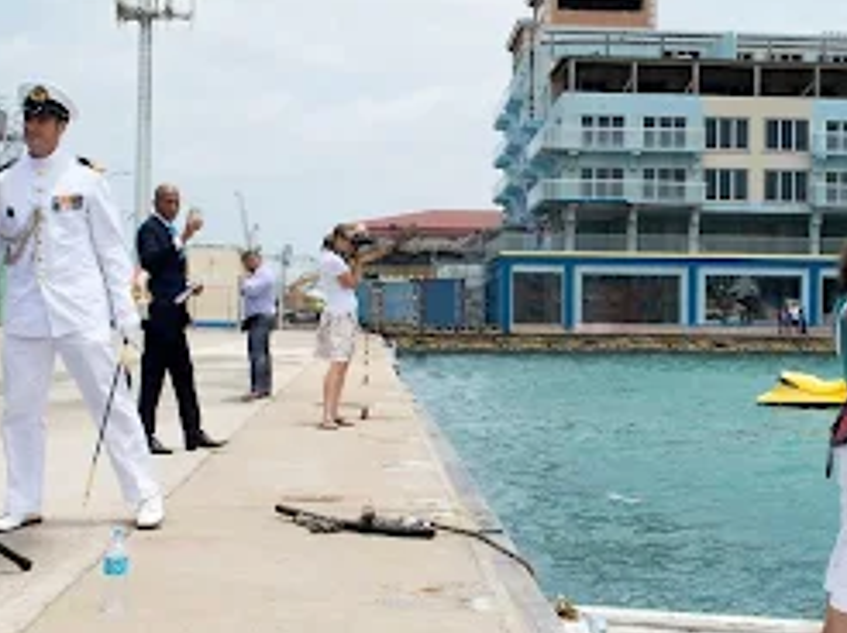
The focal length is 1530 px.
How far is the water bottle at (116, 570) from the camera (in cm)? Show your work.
Edge pixels: (116, 524), (116, 615)
Physical size ≈ 37.3 cm
Size in the image = 615 − 524 = 91 px
Distance from the camera = focal length × physical size / size in the image = 1530 × 37.3 / 91 = 627.1 cm
